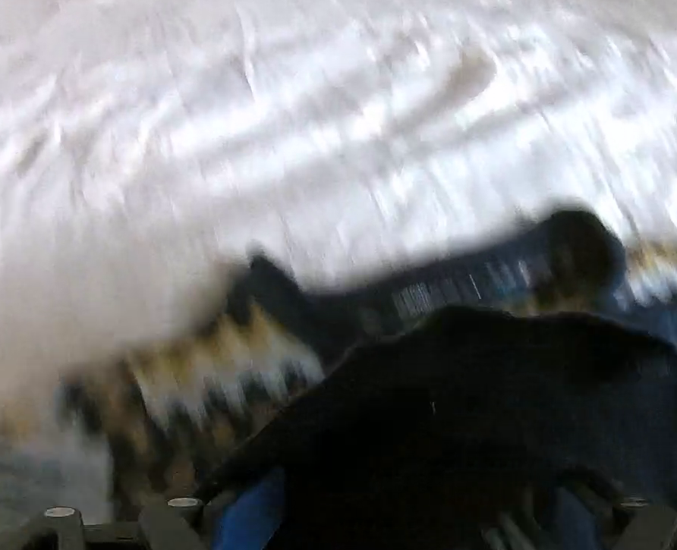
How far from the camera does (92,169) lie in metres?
0.313

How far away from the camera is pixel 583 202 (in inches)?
12.48

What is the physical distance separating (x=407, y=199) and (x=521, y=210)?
0.066 metres

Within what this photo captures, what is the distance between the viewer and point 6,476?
0.160m

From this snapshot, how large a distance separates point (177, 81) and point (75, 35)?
0.190 meters

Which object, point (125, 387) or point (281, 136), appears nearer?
point (125, 387)

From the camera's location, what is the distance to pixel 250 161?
32.4cm

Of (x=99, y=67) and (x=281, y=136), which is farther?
(x=99, y=67)

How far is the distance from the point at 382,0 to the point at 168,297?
1.533ft

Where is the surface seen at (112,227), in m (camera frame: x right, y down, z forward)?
(-0.118, -0.027, 0.277)

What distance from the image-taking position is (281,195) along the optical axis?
302 millimetres

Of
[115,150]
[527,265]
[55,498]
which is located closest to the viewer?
[55,498]

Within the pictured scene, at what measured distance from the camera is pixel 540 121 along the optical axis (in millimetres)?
377

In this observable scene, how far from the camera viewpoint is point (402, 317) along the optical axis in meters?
0.239

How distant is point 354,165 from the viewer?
32.5 cm

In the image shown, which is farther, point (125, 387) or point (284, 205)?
point (284, 205)

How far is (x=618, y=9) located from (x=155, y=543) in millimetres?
837

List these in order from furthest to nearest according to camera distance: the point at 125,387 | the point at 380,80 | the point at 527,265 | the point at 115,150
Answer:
the point at 380,80 > the point at 115,150 > the point at 527,265 > the point at 125,387

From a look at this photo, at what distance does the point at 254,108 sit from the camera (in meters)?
0.373

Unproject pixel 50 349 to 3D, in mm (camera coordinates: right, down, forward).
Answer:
(-125, 28, 219)

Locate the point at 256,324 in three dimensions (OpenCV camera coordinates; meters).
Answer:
(-0.034, 0.019, 0.227)

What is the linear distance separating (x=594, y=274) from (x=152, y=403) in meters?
0.209

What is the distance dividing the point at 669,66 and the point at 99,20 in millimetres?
620
